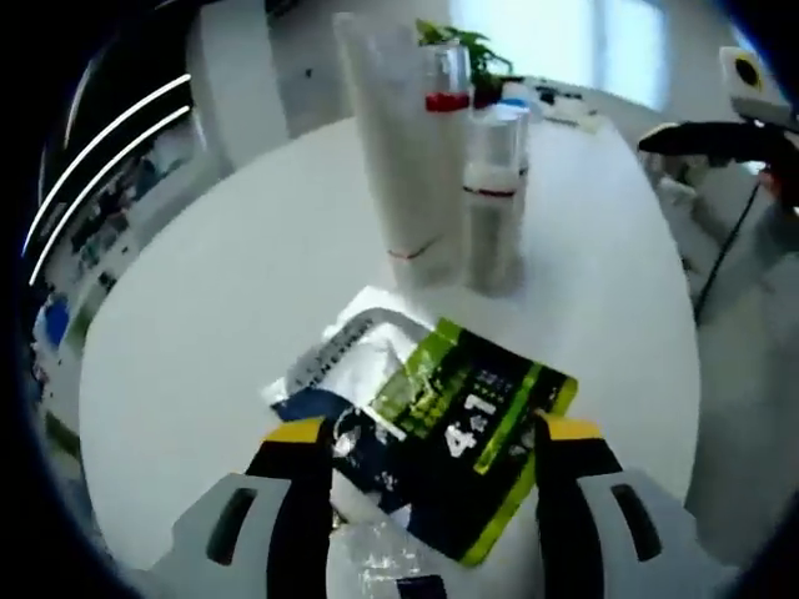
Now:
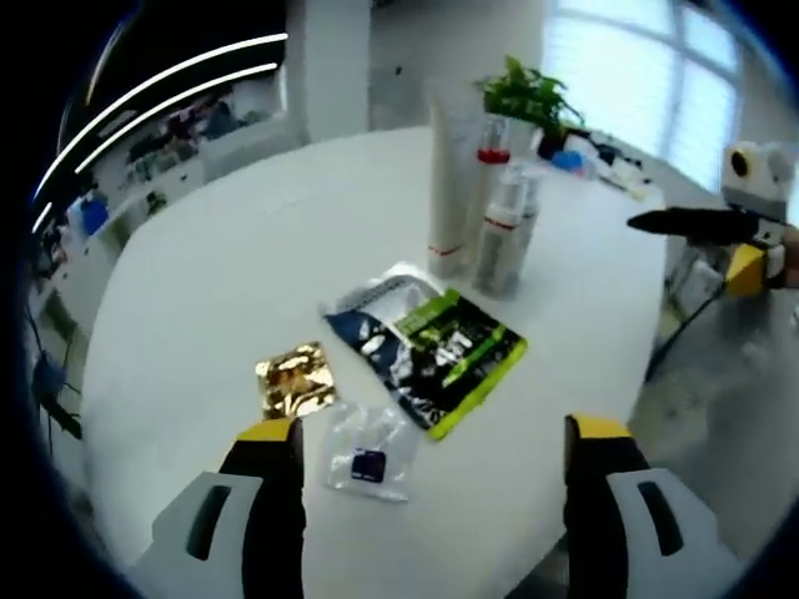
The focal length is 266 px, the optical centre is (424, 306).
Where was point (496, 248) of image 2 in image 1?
[494, 230]
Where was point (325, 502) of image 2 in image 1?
out of view
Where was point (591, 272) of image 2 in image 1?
[595, 223]
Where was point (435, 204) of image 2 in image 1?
[376, 187]
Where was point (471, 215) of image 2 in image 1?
[439, 190]
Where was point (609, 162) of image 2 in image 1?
[551, 102]
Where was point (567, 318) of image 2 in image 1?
[599, 296]
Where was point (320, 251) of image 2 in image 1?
[249, 301]
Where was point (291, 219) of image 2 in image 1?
[214, 266]
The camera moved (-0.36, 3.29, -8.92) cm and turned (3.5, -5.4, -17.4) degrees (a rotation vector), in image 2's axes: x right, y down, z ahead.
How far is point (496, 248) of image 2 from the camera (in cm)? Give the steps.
Same point in image 1: (494, 230)
Lens distortion: small
Corrected for the turn = (494, 230) rotated by (-3.5, 5.4, 17.4) degrees = (538, 273)
Shift in x = 538 - 496 = 42 px
Pixels from centre = 538 - 424 = 114 px
Depth = (focal length · move right - pixels from centre · move ahead) / shift = (266 · (-0.36) - 114 · (-8.92)) / 42 = (-95.76 - (-1016.88)) / 42 = 921.12 / 42 = 21.9 cm
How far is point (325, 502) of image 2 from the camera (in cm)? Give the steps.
Same point in image 1: out of view, so can't triangulate
Depth ≈ 12.9 cm
